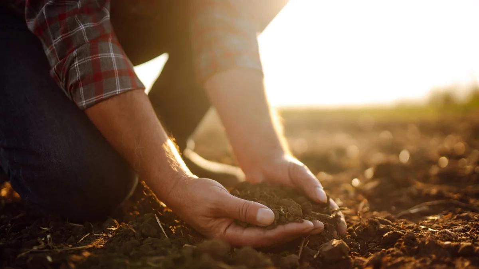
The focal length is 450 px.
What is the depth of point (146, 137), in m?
0.56
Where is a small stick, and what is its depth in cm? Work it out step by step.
Location: (55, 249)
Endpoints: (16, 256), (92, 245)
Size in pixels = √((92 − 16)² + (256 − 245)²) = 77 px
True size ≈ 8.8 cm
Depth = focal length × true size / size in pixels = 450 × 8.8 / 77 = 51.4 cm
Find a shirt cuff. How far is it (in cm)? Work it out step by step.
Location: (96, 73)
Endpoints: (54, 77), (132, 67)
Size in pixels = √((132 − 54)² + (77 − 67)²) = 79 px
True size ≈ 10.1 cm
Depth = focal length × true size / size in pixels = 450 × 10.1 / 79 = 57.5 cm
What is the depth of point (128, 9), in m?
0.71
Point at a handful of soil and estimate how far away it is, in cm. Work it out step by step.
Location: (286, 205)
Endpoints: (232, 189), (338, 220)
Size in pixels = √((338 − 232)² + (220 − 189)²) = 110 px
True size ≈ 14.4 cm
Depth = focal length × true size / size in pixels = 450 × 14.4 / 110 = 58.9 cm
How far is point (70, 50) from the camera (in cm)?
57.6
